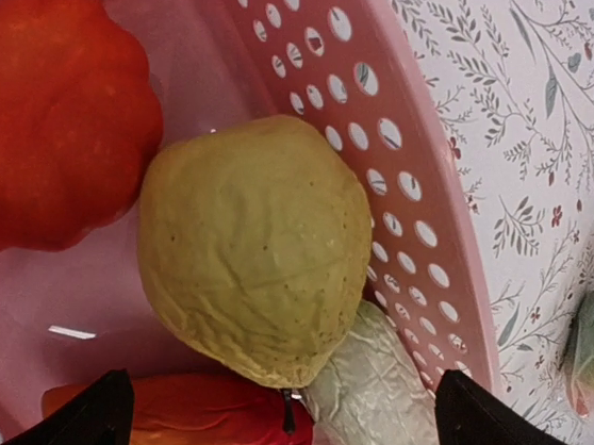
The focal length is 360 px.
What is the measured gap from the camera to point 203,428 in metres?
0.115

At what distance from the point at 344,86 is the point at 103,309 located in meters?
0.126

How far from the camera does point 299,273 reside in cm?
8.1

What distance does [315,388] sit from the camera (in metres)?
0.132

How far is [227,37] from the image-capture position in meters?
0.131

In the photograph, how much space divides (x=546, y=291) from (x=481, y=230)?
109 millimetres

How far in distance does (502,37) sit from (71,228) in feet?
0.798

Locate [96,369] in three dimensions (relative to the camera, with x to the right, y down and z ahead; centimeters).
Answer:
(-9.0, 6.8, 13.8)

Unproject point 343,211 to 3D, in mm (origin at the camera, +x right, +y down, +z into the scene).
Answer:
(11, -3, 88)

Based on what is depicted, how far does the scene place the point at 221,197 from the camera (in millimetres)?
80

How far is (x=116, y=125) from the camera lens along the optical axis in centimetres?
8.4

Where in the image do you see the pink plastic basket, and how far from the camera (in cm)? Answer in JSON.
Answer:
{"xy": [393, 119], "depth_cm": 8.2}

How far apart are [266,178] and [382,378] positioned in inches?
3.77

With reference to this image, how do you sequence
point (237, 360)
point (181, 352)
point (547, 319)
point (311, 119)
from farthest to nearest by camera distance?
point (547, 319) → point (181, 352) → point (311, 119) → point (237, 360)

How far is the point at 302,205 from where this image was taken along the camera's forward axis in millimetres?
82

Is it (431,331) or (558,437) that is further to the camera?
(558,437)

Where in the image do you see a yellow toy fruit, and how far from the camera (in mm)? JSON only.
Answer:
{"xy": [253, 248], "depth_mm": 79}

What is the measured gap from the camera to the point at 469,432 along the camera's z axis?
0.075 m

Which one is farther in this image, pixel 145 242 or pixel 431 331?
pixel 431 331
